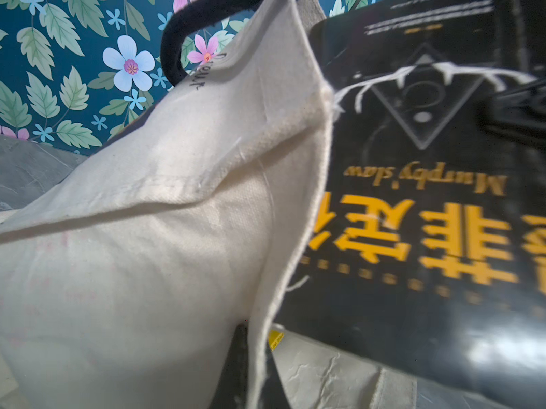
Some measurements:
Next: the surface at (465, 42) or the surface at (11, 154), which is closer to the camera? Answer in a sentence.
The surface at (465, 42) is the nearer one.

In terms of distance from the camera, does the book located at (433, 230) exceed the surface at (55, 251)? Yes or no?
No.

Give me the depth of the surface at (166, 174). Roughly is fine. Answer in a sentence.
It's roughly 95 millimeters from the lens.

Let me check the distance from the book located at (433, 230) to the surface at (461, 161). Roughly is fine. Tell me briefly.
Roughly 24 millimeters in a straight line.

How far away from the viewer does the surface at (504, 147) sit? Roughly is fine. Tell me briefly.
Estimated at 71 millimeters.

